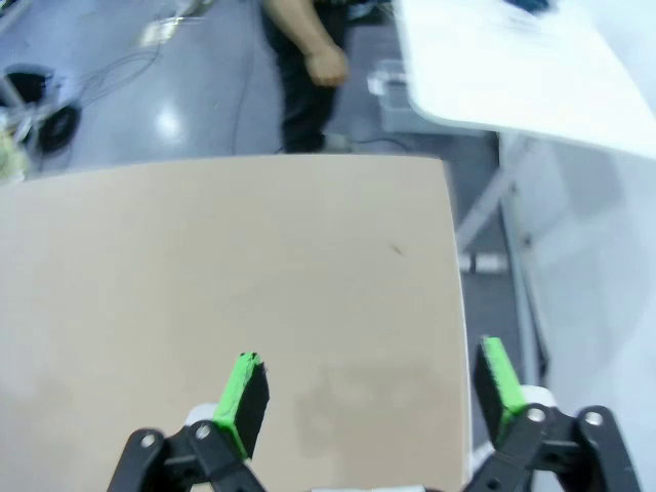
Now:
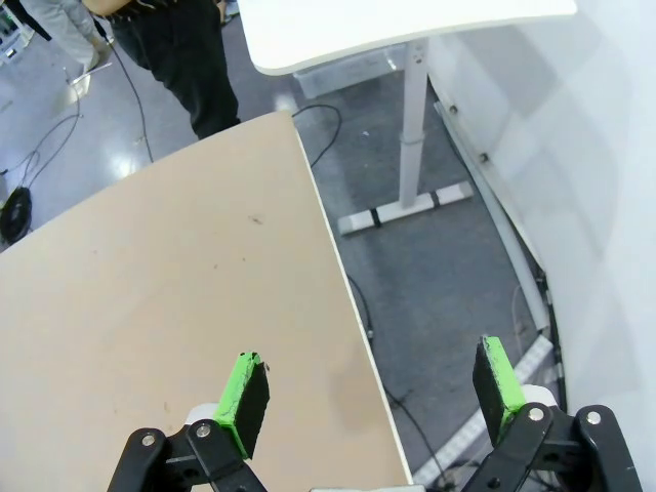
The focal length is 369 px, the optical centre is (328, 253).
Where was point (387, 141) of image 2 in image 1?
hidden
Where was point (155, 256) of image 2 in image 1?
[277, 243]
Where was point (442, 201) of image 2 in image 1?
[478, 266]
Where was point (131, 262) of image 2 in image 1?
[250, 240]
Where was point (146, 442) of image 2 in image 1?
on the gripper
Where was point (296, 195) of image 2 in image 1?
[420, 236]
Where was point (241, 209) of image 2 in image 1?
[370, 231]
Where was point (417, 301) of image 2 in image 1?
hidden
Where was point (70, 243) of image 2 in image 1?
[181, 196]
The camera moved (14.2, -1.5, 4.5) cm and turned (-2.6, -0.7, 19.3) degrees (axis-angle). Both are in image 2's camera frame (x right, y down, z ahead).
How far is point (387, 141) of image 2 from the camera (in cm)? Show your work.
Match in image 1: hidden, so can't triangulate
Estimated depth ~ 140.6 cm
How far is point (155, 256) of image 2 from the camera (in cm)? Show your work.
Match in image 1: (277, 243)
Lens distortion: too large to triangulate
Estimated depth ~ 40.0 cm
